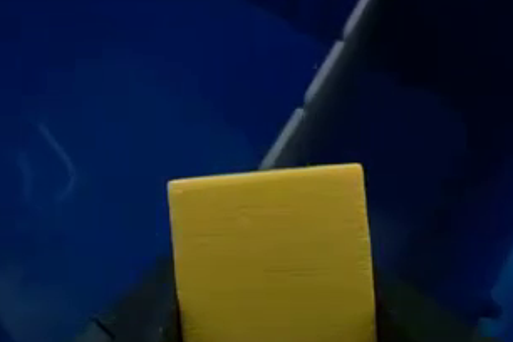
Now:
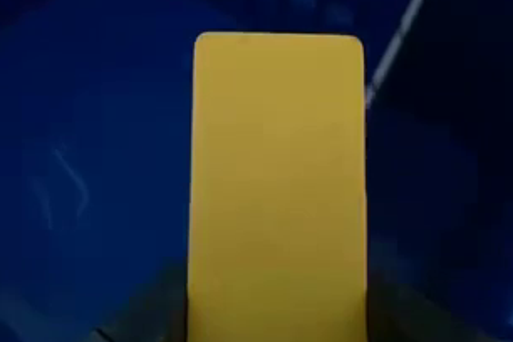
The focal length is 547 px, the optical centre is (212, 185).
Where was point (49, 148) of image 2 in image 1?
[15, 123]
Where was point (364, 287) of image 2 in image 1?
on the gripper
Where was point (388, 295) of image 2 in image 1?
on the gripper
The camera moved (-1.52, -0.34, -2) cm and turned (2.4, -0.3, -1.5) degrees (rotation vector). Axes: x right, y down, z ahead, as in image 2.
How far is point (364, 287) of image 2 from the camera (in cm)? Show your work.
In image 1: it moves with the camera, so can't triangulate
Depth: about 9.1 cm
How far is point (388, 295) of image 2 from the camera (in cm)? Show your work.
In image 1: it moves with the camera, so can't triangulate
Depth: about 8.4 cm
